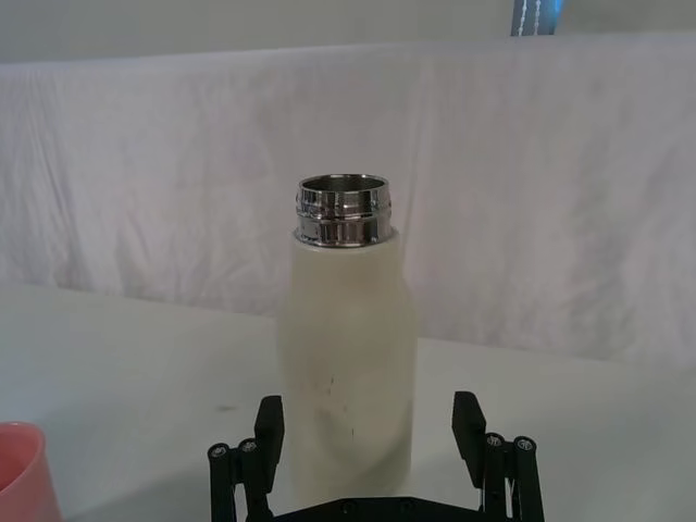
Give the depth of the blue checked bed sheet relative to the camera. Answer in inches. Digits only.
Blue checked bed sheet not found
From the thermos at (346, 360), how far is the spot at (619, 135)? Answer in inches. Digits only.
15.6
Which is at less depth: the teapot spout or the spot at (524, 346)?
Not found
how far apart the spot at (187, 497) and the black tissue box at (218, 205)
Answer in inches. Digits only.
No black tissue box visible
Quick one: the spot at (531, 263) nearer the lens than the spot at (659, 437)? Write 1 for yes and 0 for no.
0
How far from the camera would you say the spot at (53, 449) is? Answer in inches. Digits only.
13.4
